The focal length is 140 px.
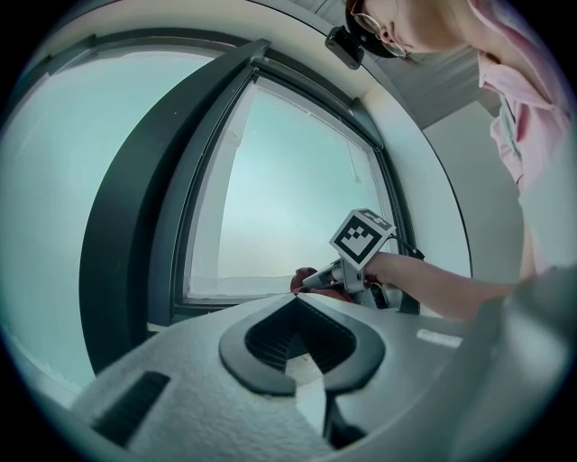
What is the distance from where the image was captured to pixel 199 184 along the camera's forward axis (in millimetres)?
197

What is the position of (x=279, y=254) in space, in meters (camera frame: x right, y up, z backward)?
(-0.026, -0.058, -0.300)

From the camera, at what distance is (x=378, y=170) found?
2.246 ft

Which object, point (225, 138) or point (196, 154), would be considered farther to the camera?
point (225, 138)

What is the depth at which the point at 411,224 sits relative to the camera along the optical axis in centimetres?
56.4

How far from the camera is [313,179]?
415mm

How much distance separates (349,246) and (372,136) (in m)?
0.81

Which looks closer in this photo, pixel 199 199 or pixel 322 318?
pixel 322 318

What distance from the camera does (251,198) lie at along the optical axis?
297mm

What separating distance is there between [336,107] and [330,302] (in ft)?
2.48

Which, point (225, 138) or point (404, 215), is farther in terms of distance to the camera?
point (404, 215)

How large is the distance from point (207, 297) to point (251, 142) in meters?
0.39

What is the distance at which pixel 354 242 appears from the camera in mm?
193

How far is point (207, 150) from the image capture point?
0.679 ft

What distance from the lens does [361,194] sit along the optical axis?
0.56 meters

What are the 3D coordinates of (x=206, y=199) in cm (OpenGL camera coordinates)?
(-17.0, 5.7, -24.6)

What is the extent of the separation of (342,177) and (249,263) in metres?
0.47

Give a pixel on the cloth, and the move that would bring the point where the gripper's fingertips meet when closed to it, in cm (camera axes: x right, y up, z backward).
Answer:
(298,281), offset (0.8, -5.9, -16.7)
